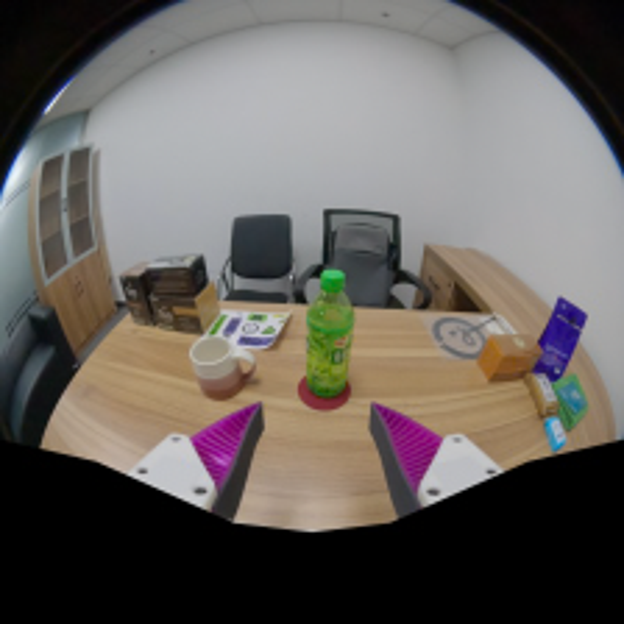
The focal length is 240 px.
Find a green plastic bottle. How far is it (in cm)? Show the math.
Position in the image: (330, 338)
Endpoints: (306, 333), (351, 335)
Size in pixels = sqrt((351 - 306)^2 + (335 - 333)^2) = 45 px
Real size: about 6.0 cm
Depth = focal length * real size / size in pixels = 240 * 6.0 / 45 = 32.0 cm
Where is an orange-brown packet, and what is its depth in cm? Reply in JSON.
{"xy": [505, 352], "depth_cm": 34.6}
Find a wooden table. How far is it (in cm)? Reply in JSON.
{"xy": [140, 413], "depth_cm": 31.4}
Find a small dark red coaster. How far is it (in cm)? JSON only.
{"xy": [324, 402], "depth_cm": 37.0}
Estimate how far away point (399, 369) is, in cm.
43.5
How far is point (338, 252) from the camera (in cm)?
111.5
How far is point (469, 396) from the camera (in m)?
0.359
